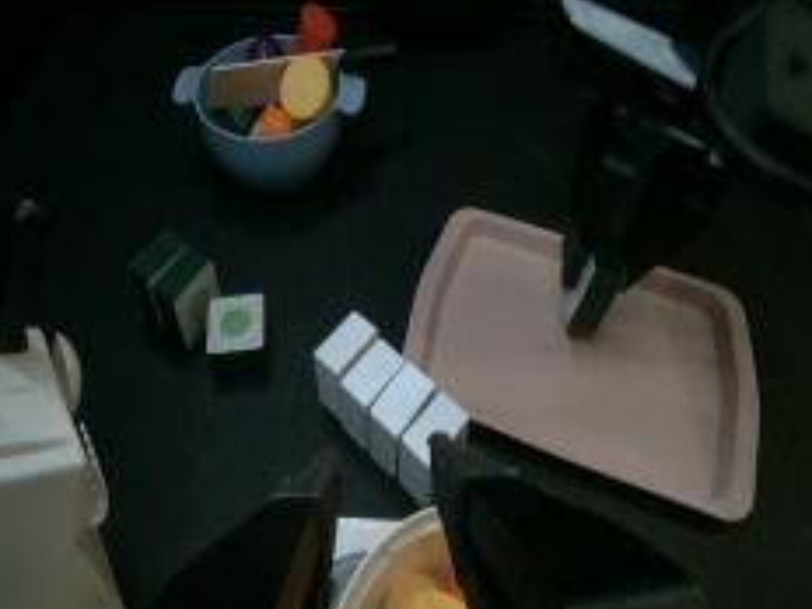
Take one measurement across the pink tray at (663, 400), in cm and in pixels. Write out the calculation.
True size: about 24.3 cm
Opposite edges: (416, 292), (758, 416)
Size in pixels = sqrt((758 - 416)^2 + (416 - 292)^2) = 364 px
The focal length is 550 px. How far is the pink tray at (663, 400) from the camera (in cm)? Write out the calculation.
Distance from the camera = focal length * true size / size in pixels = 550 * 24.3 / 364 = 36.7 cm
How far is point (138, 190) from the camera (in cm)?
49.3
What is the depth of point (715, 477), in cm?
35.7
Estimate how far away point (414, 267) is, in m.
0.45
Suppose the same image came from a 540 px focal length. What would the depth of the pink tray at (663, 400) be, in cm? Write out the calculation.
Distance from the camera = focal length * true size / size in pixels = 540 * 24.3 / 364 = 36.0 cm
